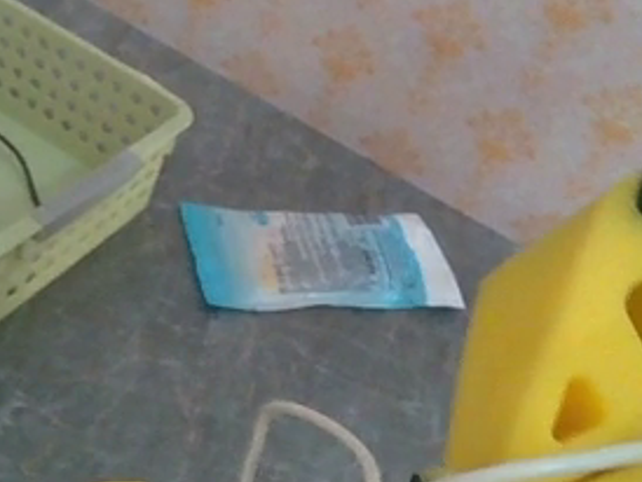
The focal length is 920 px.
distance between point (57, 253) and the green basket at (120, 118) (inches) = 4.3
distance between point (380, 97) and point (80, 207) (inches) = 14.0
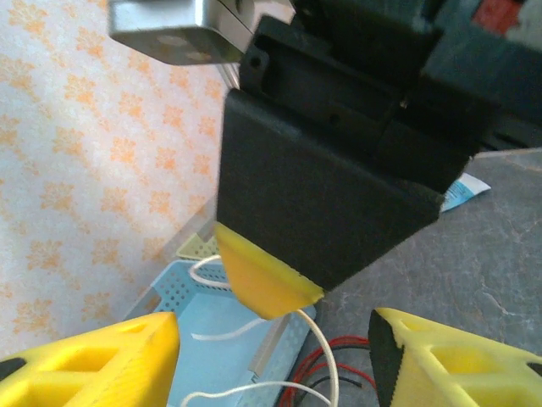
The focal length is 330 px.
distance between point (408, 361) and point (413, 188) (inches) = 1.4
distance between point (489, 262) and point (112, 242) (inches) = 23.5
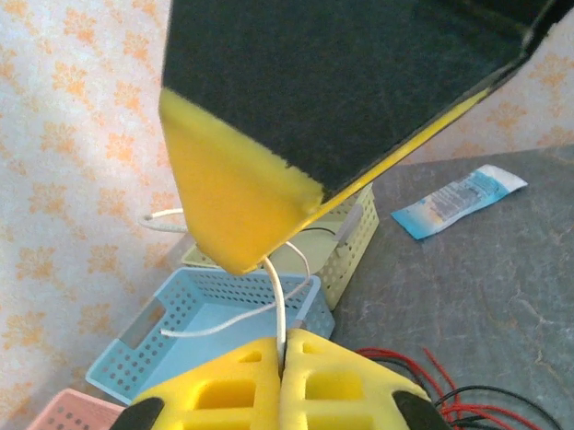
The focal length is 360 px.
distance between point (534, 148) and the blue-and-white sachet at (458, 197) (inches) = 8.6
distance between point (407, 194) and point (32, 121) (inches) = 23.6
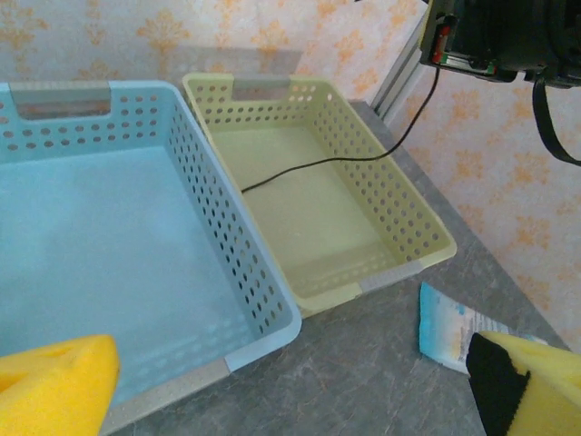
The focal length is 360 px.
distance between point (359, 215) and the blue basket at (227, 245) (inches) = 7.9
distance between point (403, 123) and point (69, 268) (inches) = 23.5
